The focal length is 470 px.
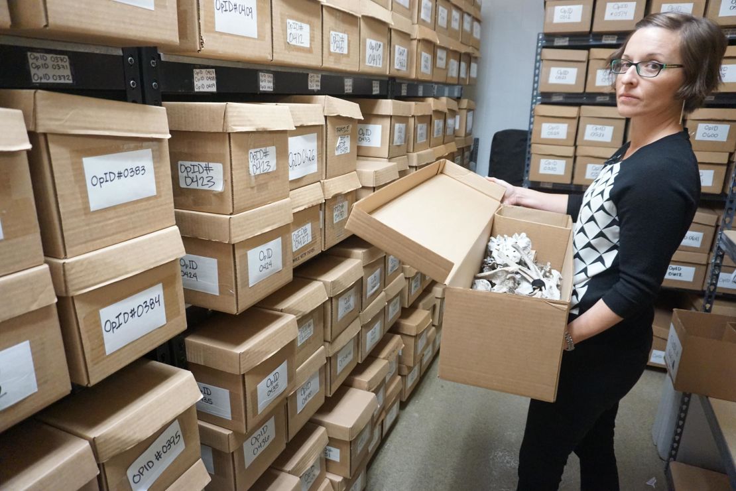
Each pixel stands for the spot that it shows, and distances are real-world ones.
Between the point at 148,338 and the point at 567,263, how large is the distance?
36.4 inches

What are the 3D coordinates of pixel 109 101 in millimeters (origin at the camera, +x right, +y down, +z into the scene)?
(-386, -214, 699)

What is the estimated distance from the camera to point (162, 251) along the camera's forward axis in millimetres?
807

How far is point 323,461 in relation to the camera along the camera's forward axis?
5.15 ft

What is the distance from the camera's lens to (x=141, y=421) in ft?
2.54

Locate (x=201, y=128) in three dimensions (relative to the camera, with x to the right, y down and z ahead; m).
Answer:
(-0.33, -0.23, 0.91)

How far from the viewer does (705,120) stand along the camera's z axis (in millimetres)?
2340

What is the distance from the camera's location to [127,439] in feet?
2.46

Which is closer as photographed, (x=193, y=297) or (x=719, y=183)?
(x=193, y=297)

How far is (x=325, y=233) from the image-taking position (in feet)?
4.64

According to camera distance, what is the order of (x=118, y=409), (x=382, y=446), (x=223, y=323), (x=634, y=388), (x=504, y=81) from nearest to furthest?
(x=118, y=409), (x=223, y=323), (x=382, y=446), (x=634, y=388), (x=504, y=81)

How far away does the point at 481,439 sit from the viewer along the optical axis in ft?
6.81

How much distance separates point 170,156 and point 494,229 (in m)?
0.92

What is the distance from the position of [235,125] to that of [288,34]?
0.36 m

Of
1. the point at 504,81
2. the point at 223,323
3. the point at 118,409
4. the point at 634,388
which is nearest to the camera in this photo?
the point at 118,409

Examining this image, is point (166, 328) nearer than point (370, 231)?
Yes

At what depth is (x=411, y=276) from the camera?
221cm

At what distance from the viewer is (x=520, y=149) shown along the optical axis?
10.4 feet

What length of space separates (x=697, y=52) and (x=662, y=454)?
5.71ft

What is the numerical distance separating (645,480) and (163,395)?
1934 millimetres

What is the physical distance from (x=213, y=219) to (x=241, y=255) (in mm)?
96

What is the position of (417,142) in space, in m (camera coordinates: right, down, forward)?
(0.22, -0.45, 2.05)

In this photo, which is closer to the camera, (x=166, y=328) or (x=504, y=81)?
(x=166, y=328)
